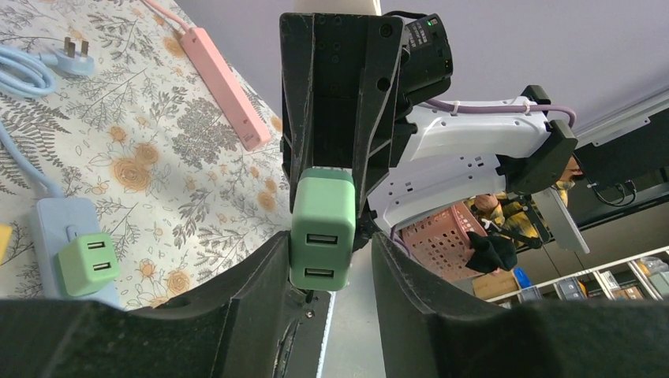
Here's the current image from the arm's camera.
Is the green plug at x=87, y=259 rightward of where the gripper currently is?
Nope.
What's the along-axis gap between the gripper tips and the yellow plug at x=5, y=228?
About 7 cm.
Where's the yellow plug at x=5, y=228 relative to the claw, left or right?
Left.
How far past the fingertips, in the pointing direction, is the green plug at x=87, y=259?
About 4 cm.
